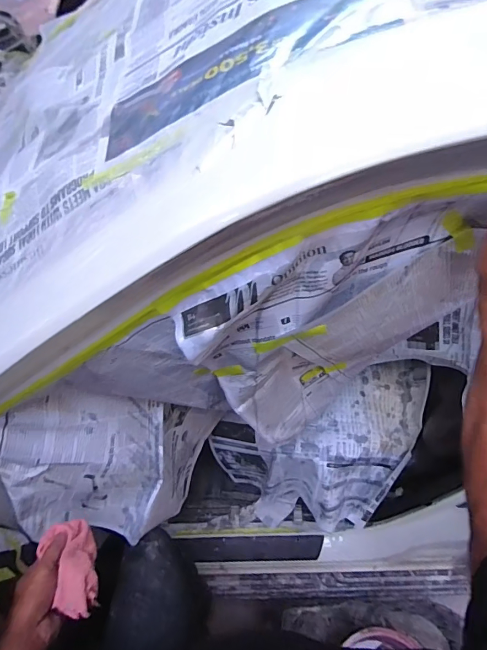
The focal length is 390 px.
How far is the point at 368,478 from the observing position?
1.02m

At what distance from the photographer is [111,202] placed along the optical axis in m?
0.37

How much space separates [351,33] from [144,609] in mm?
809

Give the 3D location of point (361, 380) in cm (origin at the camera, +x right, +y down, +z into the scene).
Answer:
(31.6, 14.8, 104.4)

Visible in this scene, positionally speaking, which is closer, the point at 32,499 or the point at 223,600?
the point at 32,499

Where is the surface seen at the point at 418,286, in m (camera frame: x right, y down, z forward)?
(0.222, -0.049, 0.494)

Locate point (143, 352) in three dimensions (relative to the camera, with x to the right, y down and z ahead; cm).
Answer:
(-11.9, 3.3, 46.4)

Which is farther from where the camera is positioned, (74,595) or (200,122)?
(74,595)

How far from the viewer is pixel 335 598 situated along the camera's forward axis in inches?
49.74

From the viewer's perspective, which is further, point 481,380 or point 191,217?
point 481,380

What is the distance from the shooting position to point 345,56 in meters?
0.32

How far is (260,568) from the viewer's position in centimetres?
125.5

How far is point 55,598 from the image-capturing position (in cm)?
49.9

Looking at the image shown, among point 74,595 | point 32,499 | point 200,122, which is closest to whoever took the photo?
point 200,122

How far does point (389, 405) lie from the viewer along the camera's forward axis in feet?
3.41

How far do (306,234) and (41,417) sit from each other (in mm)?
451

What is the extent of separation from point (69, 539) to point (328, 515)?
642 mm

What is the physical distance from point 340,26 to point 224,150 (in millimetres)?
144

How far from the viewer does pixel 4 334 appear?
0.38m

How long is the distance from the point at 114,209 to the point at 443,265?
0.37 meters

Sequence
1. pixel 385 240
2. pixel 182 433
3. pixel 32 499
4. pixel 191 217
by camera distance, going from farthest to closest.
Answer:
pixel 182 433, pixel 32 499, pixel 385 240, pixel 191 217

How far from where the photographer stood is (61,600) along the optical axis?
1.634 ft

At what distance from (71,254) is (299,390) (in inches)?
18.25
